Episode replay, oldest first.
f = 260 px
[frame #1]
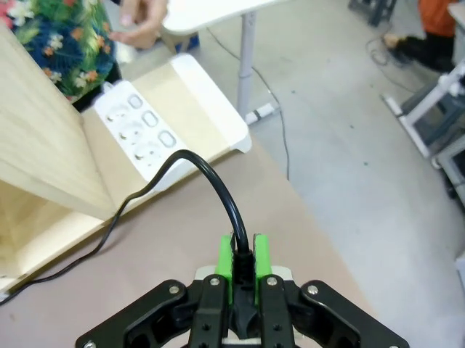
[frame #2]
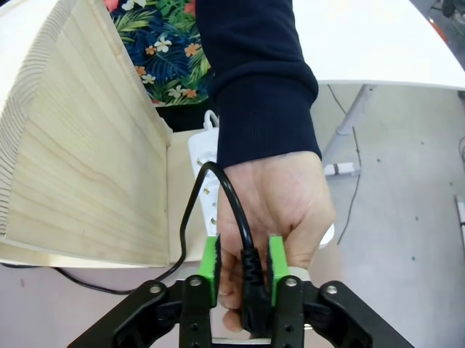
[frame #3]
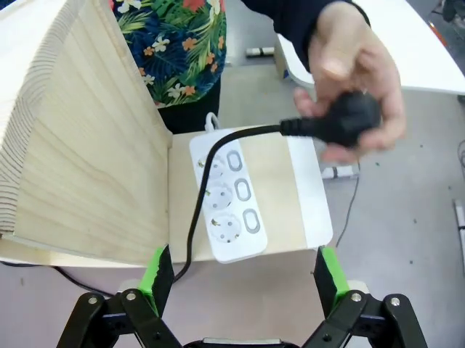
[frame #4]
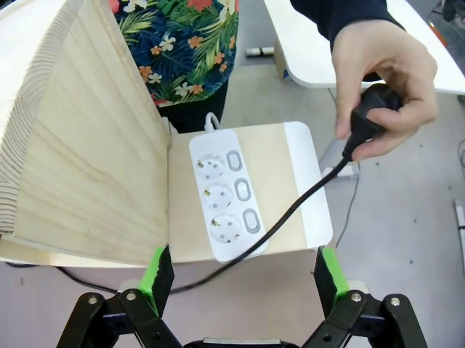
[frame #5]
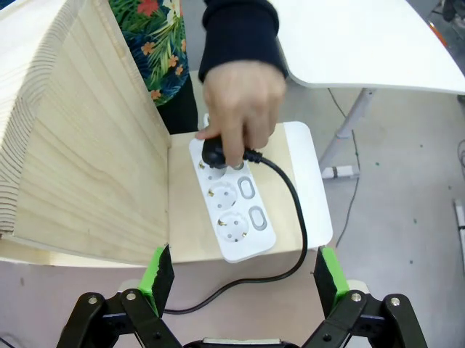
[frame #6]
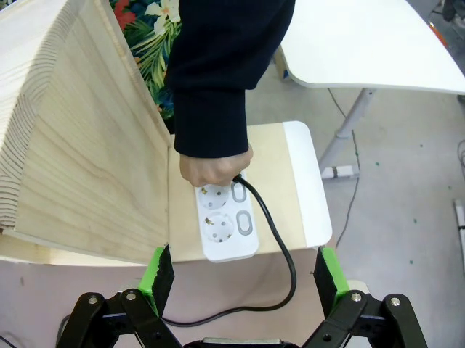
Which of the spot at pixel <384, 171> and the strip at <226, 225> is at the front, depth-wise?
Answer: strip at <226, 225>
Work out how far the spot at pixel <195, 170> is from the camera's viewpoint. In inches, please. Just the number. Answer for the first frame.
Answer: 14.8
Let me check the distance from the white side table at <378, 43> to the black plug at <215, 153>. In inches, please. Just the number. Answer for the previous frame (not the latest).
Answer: 24.5
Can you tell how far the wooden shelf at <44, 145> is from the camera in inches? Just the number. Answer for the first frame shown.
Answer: 8.2
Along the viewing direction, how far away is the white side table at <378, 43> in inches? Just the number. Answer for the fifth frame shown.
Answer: 22.7
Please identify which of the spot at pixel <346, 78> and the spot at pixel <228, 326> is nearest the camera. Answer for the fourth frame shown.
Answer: spot at pixel <346, 78>
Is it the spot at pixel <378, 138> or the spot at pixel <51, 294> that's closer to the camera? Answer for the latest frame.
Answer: spot at pixel <51, 294>
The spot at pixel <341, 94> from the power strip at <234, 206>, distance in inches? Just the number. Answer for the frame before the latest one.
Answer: 62.6
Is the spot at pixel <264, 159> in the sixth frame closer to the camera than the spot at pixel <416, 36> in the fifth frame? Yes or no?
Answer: Yes.
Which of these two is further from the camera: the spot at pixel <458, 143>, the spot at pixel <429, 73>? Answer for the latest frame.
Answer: spot at pixel <458, 143>
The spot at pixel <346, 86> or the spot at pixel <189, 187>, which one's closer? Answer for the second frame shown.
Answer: spot at pixel <189, 187>
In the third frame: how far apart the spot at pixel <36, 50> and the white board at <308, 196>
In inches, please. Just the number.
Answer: 13.8
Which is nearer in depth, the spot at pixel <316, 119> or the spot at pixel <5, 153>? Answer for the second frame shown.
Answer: spot at pixel <5, 153>
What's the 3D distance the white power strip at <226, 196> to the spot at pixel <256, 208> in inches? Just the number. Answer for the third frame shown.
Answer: 1.6
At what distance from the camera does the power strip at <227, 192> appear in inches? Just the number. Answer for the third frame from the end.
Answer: 13.1
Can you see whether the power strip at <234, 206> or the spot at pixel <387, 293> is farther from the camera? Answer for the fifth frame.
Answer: spot at pixel <387, 293>
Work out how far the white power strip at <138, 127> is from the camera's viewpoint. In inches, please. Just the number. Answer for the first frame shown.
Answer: 13.5
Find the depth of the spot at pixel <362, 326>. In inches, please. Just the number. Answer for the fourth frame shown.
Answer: 3.2
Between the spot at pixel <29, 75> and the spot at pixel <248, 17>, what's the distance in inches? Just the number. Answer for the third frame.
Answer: 89.0
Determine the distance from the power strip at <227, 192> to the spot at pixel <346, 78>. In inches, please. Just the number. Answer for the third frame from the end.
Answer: 8.1
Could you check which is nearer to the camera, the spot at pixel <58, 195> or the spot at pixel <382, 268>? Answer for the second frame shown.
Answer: spot at pixel <58, 195>
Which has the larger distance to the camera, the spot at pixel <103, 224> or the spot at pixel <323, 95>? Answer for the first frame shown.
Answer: spot at pixel <323, 95>
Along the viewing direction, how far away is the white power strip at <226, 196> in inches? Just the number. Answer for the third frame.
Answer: 13.0
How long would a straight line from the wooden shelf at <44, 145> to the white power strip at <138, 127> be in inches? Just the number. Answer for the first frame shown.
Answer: 5.9
